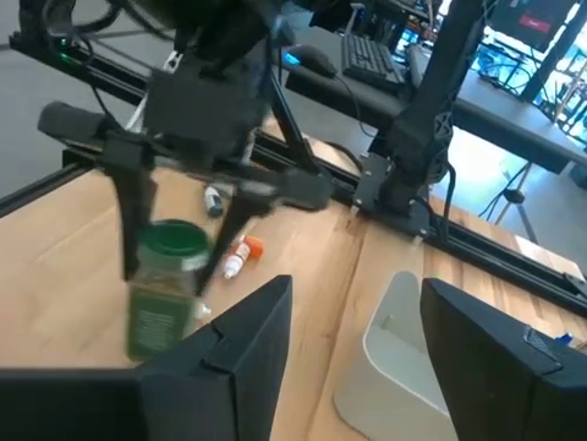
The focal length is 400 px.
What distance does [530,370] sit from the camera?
0.184 ft

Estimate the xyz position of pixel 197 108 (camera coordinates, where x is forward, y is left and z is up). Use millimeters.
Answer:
(214, 50, 59)

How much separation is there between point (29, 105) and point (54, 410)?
2.273 m

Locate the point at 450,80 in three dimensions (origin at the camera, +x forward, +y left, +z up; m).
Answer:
(0.479, -0.196, 0.174)

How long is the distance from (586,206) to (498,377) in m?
4.923

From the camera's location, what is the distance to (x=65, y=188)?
17.68 inches

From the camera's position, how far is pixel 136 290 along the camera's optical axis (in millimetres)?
270

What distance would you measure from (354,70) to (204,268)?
0.847 meters

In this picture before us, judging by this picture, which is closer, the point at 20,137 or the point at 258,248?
the point at 258,248

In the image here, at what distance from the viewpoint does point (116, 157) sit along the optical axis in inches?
9.61

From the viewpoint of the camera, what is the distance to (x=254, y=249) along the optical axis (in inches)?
17.73

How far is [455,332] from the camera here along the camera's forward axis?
3.15 inches

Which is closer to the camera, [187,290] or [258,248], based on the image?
[187,290]

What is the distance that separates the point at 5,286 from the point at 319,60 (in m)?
0.765

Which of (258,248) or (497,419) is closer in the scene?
(497,419)

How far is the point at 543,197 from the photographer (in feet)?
12.015

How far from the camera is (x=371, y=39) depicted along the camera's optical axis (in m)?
1.371

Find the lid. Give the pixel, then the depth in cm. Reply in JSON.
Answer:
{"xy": [174, 240], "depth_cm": 26.0}
